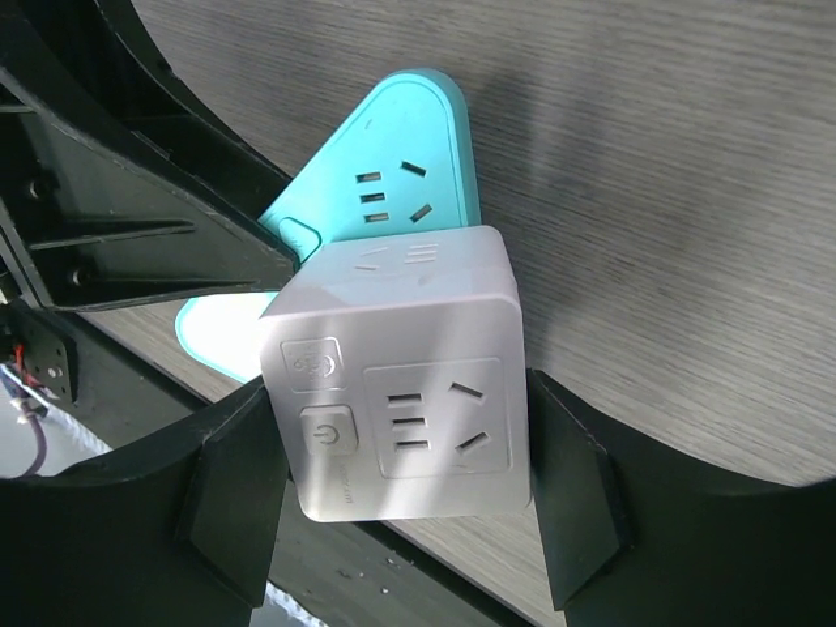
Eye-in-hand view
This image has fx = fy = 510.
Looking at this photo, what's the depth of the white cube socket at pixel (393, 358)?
109 millimetres
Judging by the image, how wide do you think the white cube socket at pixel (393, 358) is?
57 millimetres
